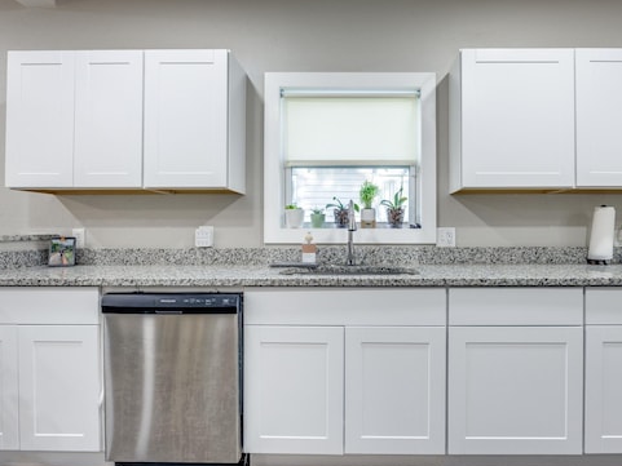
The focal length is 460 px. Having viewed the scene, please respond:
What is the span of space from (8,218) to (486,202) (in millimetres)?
2802

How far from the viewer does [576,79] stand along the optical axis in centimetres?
220

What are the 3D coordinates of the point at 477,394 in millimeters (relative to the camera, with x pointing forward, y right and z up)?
(1972, 734, -711)

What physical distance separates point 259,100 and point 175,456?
188 centimetres

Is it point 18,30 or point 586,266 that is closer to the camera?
point 586,266

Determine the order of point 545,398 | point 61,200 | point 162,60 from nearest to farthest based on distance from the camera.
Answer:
point 545,398, point 162,60, point 61,200

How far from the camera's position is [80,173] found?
2.39 m

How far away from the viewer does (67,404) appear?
2100 millimetres

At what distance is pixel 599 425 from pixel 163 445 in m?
1.90

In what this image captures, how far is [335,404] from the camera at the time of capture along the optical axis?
2.02 meters

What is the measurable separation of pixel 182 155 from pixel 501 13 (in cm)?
196

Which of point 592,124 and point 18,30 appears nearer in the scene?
point 592,124

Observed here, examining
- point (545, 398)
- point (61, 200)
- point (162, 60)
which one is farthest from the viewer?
point (61, 200)

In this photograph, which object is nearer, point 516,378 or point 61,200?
point 516,378

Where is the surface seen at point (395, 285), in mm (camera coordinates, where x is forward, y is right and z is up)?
(1994, 371, -233)

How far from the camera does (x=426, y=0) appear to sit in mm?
2615

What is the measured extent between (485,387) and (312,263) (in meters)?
1.07

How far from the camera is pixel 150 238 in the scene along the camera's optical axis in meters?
2.73

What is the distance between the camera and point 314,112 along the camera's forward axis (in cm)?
272

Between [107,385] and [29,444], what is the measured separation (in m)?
0.47

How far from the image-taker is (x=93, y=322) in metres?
2.09

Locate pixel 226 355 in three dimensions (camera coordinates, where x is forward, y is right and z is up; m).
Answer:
(1.99, -0.36, -0.53)

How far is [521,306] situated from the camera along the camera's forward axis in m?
1.95
